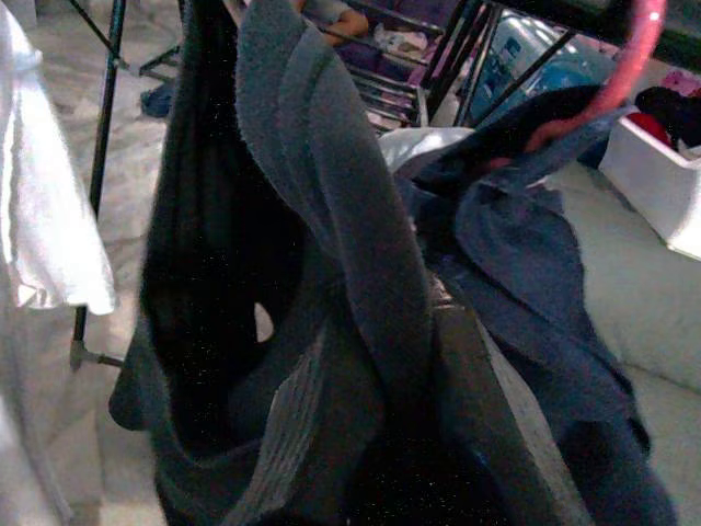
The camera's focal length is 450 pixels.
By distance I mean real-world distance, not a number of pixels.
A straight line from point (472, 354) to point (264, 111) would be 2.2 inches long.
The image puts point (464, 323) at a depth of 2.6 inches.
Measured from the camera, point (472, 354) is 2.5 inches away.
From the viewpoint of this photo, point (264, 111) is 3.2 inches away.
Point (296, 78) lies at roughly 2.9 inches from the camera.
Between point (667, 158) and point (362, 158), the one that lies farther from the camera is point (667, 158).
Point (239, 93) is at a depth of 3.2 inches.
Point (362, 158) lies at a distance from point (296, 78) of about 0.8 inches.
